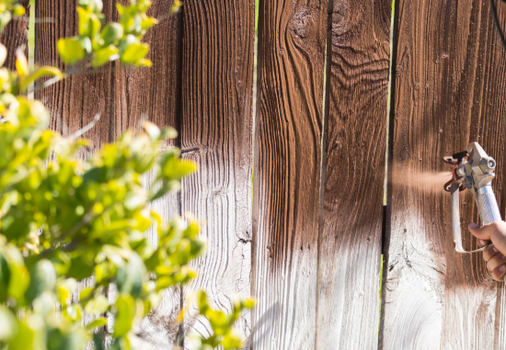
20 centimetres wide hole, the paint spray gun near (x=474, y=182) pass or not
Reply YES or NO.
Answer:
YES
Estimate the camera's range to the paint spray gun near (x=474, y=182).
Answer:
around 0.869 metres
